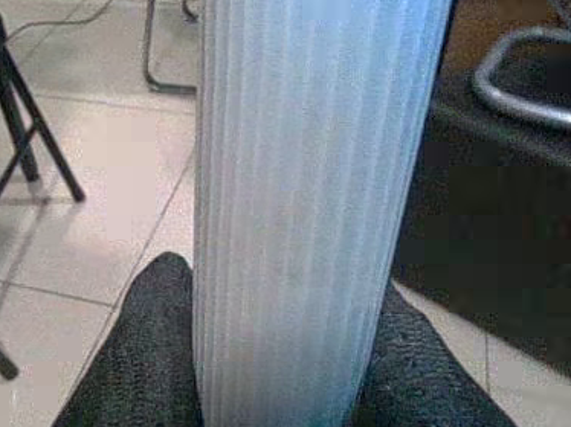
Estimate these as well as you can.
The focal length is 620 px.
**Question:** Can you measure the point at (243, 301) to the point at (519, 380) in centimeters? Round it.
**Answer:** Roughly 89 cm

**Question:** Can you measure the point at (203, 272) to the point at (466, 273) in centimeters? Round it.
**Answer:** Roughly 87 cm

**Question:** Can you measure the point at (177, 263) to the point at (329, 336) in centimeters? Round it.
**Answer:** Roughly 3 cm

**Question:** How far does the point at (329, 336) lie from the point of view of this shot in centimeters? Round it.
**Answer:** Roughly 6 cm

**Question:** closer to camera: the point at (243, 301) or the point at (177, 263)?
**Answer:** The point at (243, 301)

